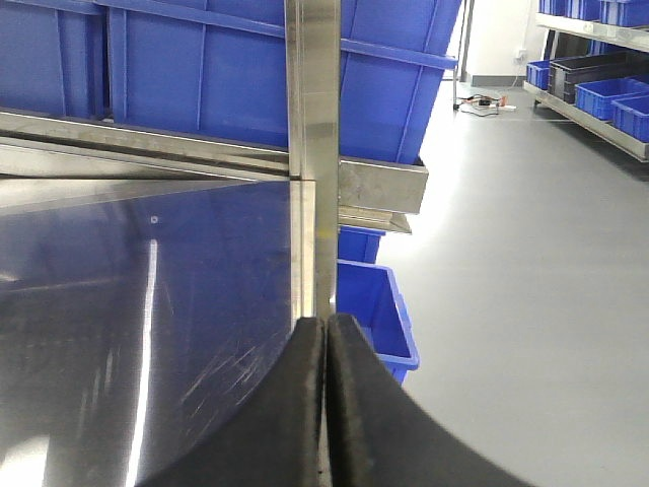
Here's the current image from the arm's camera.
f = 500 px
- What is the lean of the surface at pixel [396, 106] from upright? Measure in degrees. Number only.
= 2
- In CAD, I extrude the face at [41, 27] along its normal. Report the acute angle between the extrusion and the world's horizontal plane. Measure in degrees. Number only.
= 7
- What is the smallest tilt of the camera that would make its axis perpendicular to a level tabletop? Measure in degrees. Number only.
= 62
